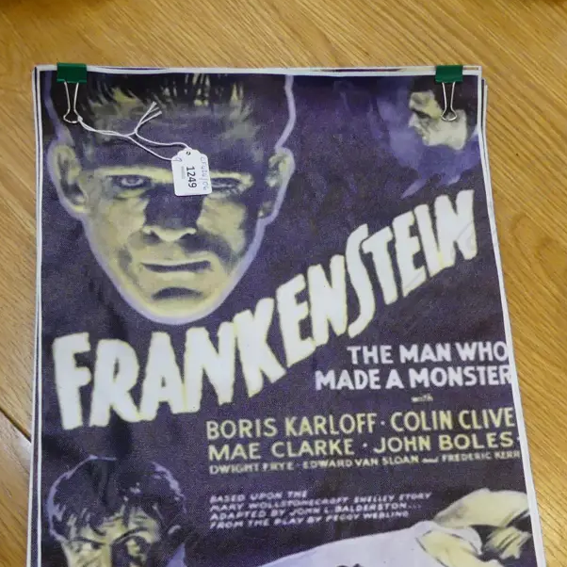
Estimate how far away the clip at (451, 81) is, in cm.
75.4
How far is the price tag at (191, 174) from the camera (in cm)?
70.3
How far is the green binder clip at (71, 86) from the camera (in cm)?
71.2
